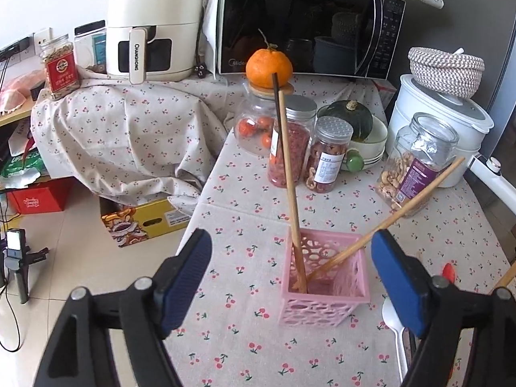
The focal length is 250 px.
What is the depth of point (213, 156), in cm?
59.9
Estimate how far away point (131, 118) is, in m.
0.439
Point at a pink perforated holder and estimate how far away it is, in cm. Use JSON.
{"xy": [329, 308], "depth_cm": 19.9}
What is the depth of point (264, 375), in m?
0.189
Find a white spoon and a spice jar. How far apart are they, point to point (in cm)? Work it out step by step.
White spoon: at (391, 319), depth ≈ 24.2 cm
Spice jar: at (333, 133), depth ≈ 35.1 cm
Difference across the image ≈ 24.4 cm
Depth difference = 35.1 - 24.2 = 10.9 cm
Total distance = √(difference across the image² + depth difference²) = √(24.4² + 10.9²) = 26.7 cm
